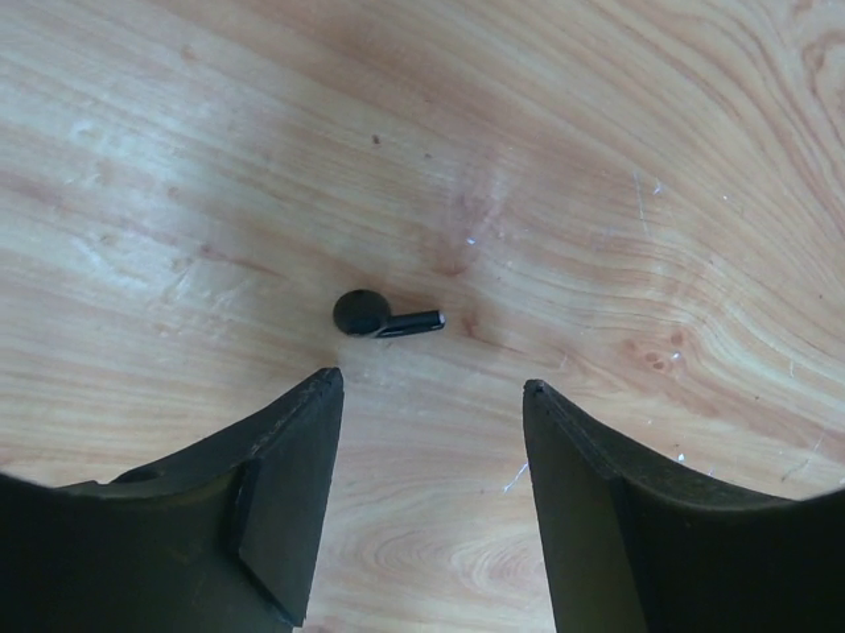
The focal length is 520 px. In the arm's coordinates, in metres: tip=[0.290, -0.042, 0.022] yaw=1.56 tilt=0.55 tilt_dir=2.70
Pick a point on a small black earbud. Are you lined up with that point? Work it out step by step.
Small black earbud: at (362, 310)
Where the gripper would land: (419, 366)
Offset right in the picture ≈ -0.017 m
Offset up in the picture ≈ 0.021 m
Picture right, in the arm's axes = (cos(yaw), sin(yaw)) = (cos(1.56), sin(1.56)) = (0.011, 1.000)
Picture up, in the arm's axes = (-sin(yaw), cos(yaw)) = (-1.000, 0.011)
Move = offset right · picture right + offset up · picture up = -0.017 · (0.011, 1.000) + 0.021 · (-1.000, 0.011) = (-0.021, -0.017) m
Goal = tip + move = (0.290, -0.042) + (-0.021, -0.017) = (0.269, -0.059) m
Distance to move = √((-0.021)² + (-0.017)²) = 0.027 m
Lined up (within 0.02 m)? 0.027 ≥ 0.02, so no
